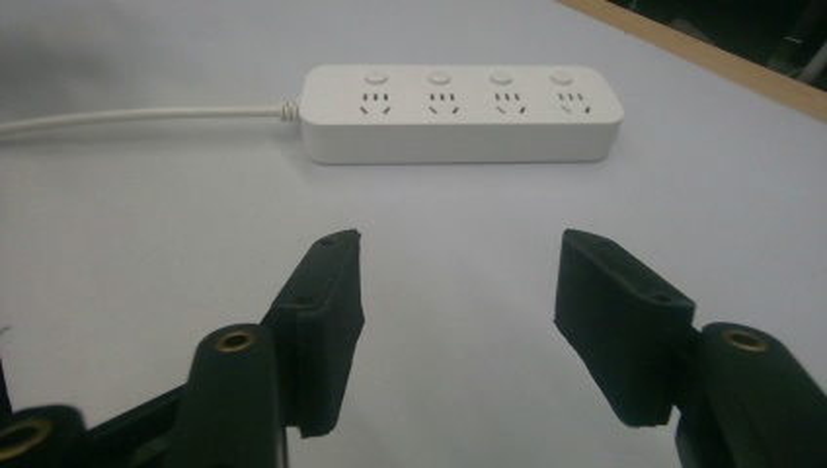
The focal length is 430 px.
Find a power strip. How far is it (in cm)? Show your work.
Location: (389, 114)
Edge pixels: (301, 115), (621, 115)
Size in pixels = 621 − 301 = 320 px
Physical size ≈ 19.5 cm
Depth = focal length × physical size / size in pixels = 430 × 19.5 / 320 = 26.2 cm
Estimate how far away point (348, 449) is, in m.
0.17
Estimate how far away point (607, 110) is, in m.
0.26
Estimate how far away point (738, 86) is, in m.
0.36
